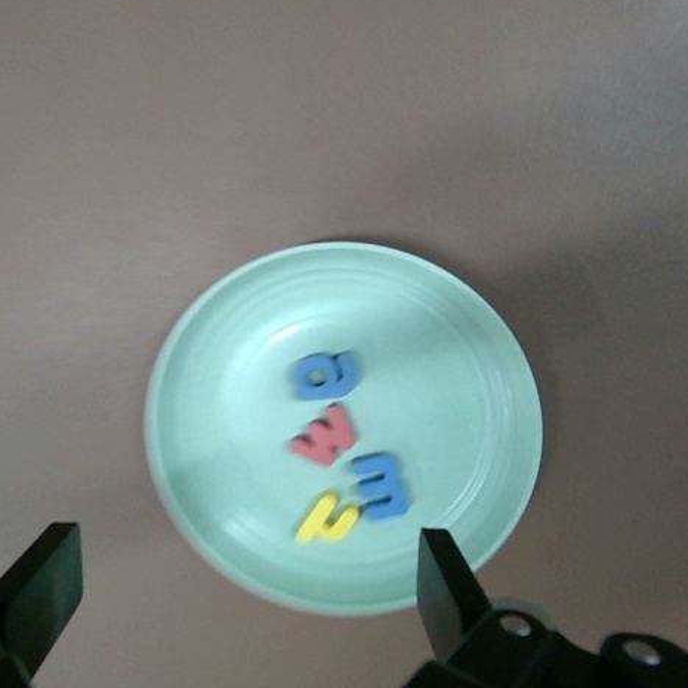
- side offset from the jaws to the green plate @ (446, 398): Right: 94 mm
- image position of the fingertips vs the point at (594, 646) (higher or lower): Higher
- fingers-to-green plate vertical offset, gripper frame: Up: 19 mm
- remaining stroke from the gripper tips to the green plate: 141 mm
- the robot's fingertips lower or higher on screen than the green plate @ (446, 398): Lower
